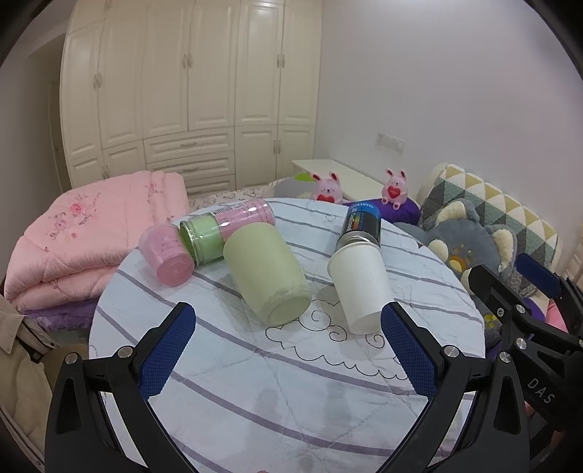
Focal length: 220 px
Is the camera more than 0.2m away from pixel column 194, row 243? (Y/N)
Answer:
Y.
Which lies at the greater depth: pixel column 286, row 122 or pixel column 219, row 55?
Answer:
pixel column 286, row 122
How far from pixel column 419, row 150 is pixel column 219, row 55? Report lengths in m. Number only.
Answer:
1.64
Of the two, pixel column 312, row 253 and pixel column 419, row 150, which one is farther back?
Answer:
pixel column 419, row 150
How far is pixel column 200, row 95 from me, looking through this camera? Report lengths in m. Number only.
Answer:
1.43
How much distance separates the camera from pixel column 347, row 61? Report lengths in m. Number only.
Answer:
1.32
